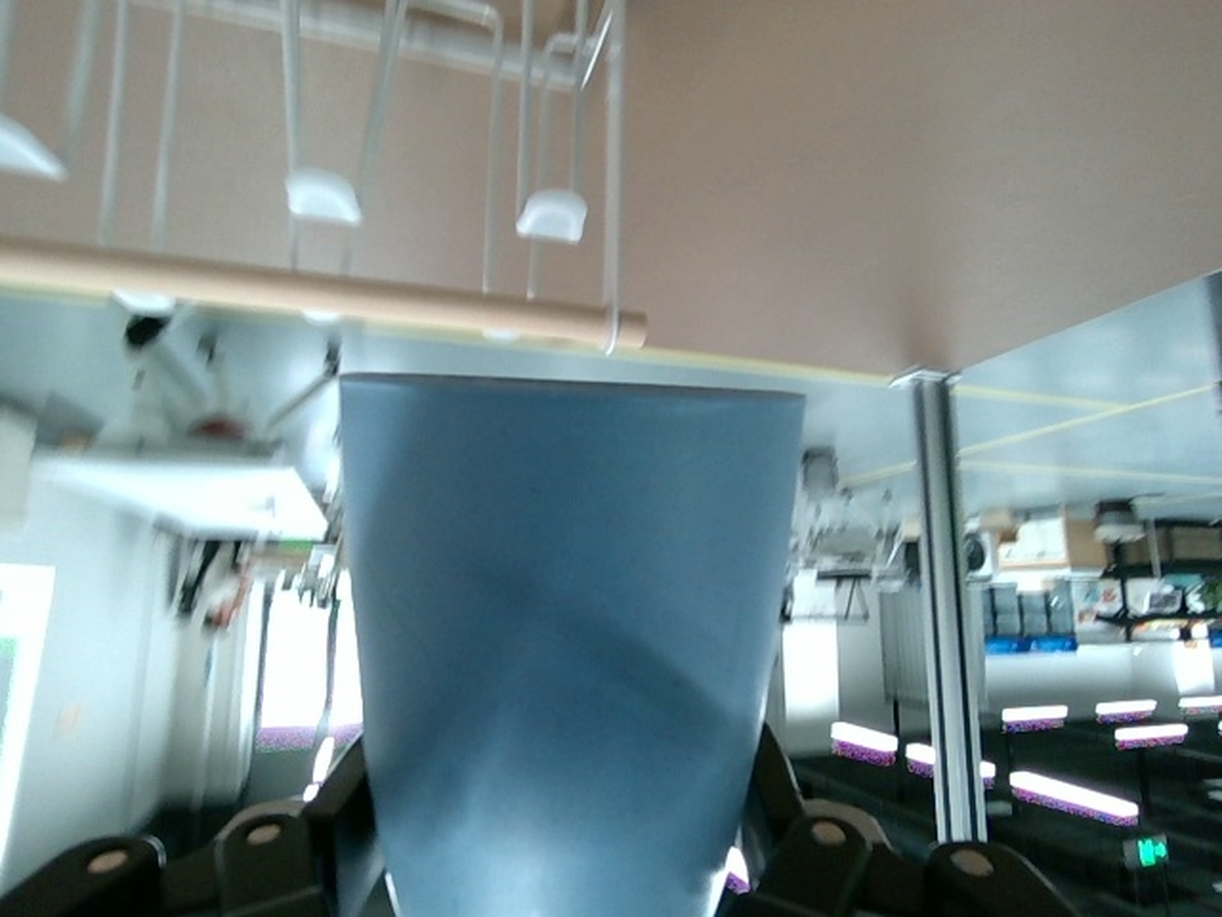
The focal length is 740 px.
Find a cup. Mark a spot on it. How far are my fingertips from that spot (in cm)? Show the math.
Where the fingertips would meet: at (570, 746), depth ≈ 16.4 cm
Cup: at (575, 633), depth ≈ 10.8 cm
Forward = object depth − fingertip depth = 10.8 − 16.4 = -5.6 cm
Right of the fingertips ≈ 0.4 cm
Down from the fingertips ≈ -3.8 cm
Distance = √(forward² + right² + down²) = √((-5.6)² + 0.4² + (-3.8)²) = 6.8 cm
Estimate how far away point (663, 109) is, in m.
0.41
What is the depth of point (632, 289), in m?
0.66
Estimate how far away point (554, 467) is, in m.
0.10
